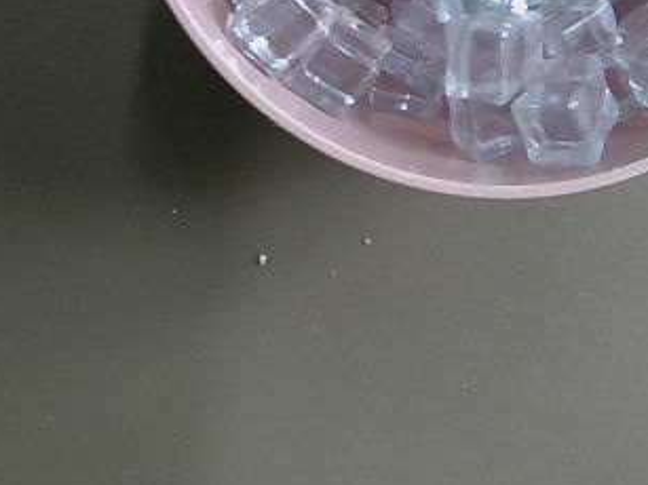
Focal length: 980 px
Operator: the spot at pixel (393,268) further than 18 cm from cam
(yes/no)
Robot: Yes
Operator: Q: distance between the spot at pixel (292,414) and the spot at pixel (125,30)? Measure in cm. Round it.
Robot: About 15 cm
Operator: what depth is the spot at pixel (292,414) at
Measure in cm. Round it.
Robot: About 35 cm
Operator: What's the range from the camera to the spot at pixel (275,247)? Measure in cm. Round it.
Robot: About 35 cm
